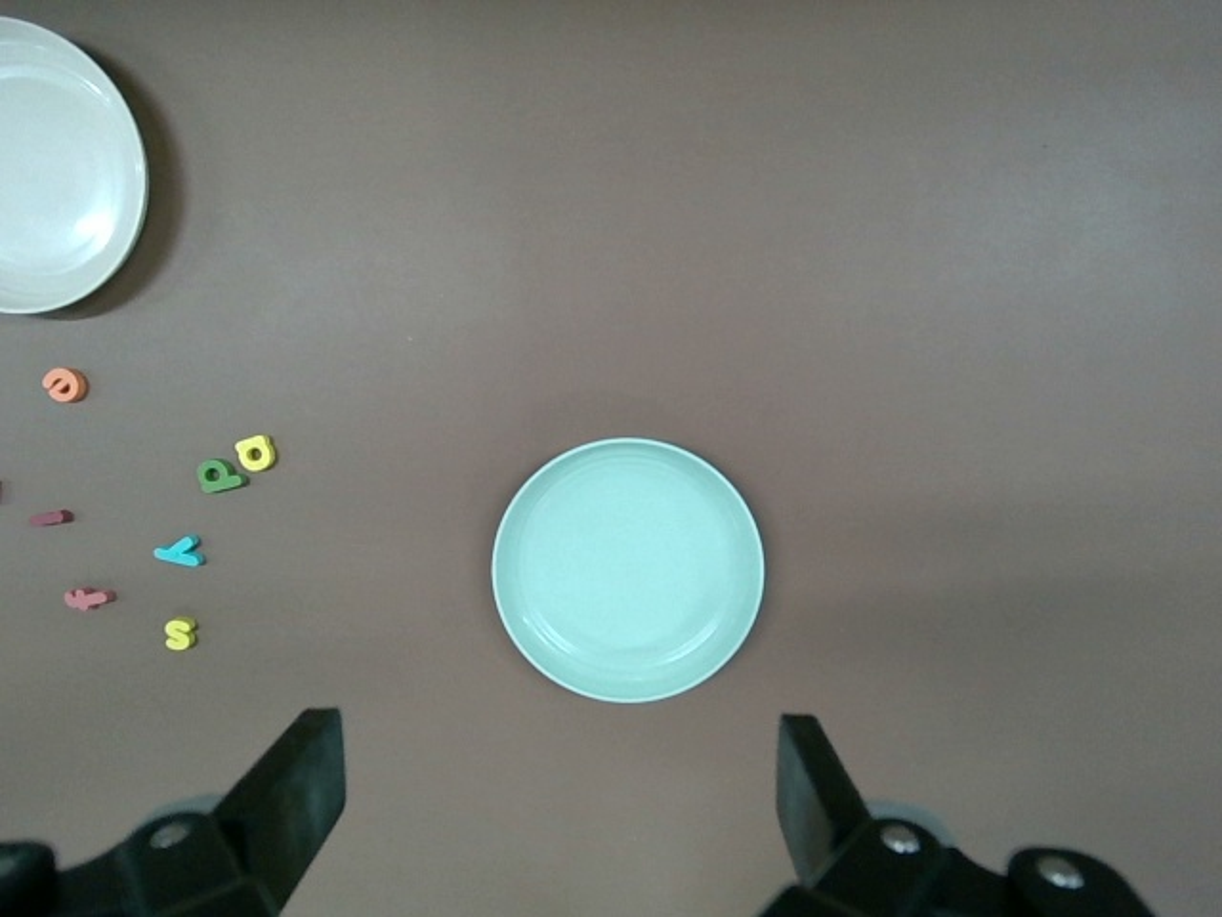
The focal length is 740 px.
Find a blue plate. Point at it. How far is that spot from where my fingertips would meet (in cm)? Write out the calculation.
Where the fingertips would meet: pixel (567, 730), depth ≈ 16.4 cm
Blue plate: pixel (631, 553), depth ≈ 55.5 cm
Forward = object depth − fingertip depth = 55.5 − 16.4 = 39.1 cm
Right of the fingertips ≈ 2.2 cm
Down from the fingertips ≈ 0.9 cm
Straight-line distance = √(forward² + right² + down²) = √(39.1² + 2.2² + 0.9²) = 39.2 cm
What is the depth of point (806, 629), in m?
0.560
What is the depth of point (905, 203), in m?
0.517
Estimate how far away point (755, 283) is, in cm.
52.9
